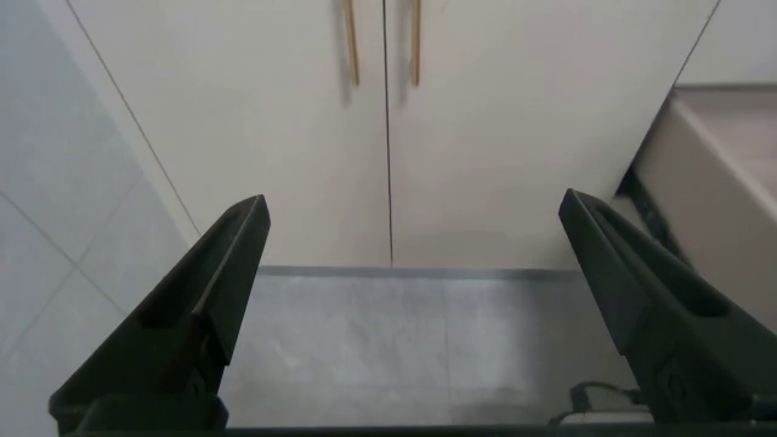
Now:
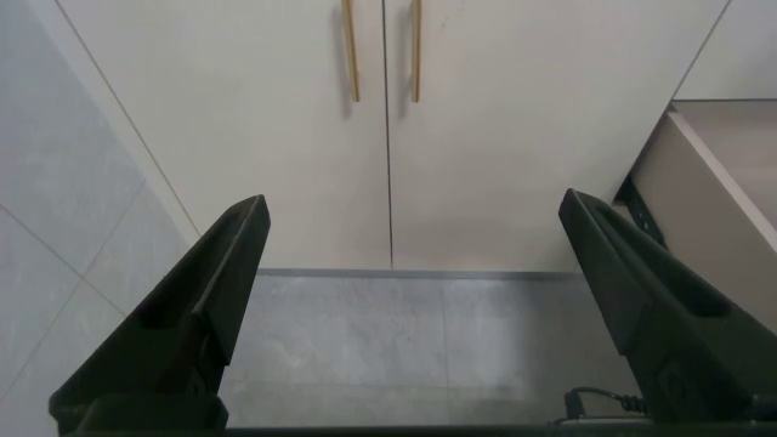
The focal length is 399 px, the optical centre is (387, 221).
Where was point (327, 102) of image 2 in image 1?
[327, 89]
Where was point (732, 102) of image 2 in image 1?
[733, 90]
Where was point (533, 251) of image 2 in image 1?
[535, 248]
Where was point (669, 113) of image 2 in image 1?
[672, 100]
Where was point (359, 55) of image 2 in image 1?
[360, 39]
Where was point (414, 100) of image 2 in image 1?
[414, 84]
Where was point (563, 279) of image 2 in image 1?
[564, 279]
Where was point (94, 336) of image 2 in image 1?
[86, 327]
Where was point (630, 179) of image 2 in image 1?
[632, 171]
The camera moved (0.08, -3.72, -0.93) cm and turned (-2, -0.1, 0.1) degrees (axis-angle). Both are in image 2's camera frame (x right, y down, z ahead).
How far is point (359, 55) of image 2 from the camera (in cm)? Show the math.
In image 1: (360, 39)
Lens distortion: small
Corrected for the turn = (360, 39) rotated by (2, 0.1, -0.1) degrees = (360, 22)
Shift in y = 22 - 55 = -33 px
Pixels from centre = 22 - 221 = -199 px
Depth = (focal length * move down - pixels from centre * move ahead) / shift = (399 * (-3.72) - (-199) * (-0.93)) / (-33) = (-1484.28 - 185.07) / (-33) = -1669.35 / (-33) = 50.6 cm
